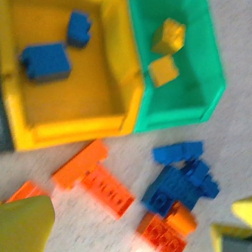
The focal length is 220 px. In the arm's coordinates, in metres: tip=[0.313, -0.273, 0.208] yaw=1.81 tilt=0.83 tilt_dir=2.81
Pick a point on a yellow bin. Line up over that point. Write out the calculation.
Yellow bin: at (67, 127)
Going straight down, the gripper lands at: (79, 184)
Offset right in the picture: about -0.022 m
Offset up in the picture: about 0.057 m
Picture right, in the arm's axes = (cos(yaw), sin(yaw)) = (cos(1.81), sin(1.81)) = (-0.237, 0.972)
Picture up, in the arm's axes = (-sin(yaw), cos(yaw)) = (-0.972, -0.237)
Move = offset right * picture right + offset up * picture up = -0.022 * (-0.237, 0.972) + 0.057 * (-0.972, -0.237) = (-0.050, -0.035) m
New position = tip + move = (0.313, -0.273) + (-0.050, -0.035) = (0.263, -0.308) m
Length of the move = sqrt((-0.050)^2 + (-0.035)^2) = 0.061 m
Lined up to begin with (within 0.02 m)? 0.061 >= 0.02, so no
